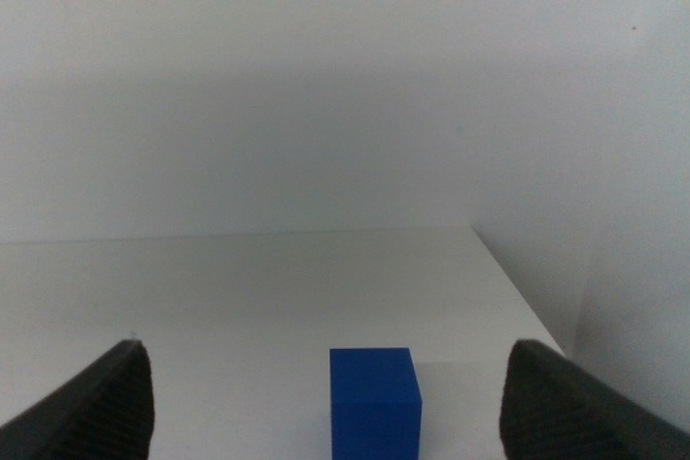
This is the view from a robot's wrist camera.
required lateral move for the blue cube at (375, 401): right
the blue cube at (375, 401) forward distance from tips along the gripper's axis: 16.4 cm
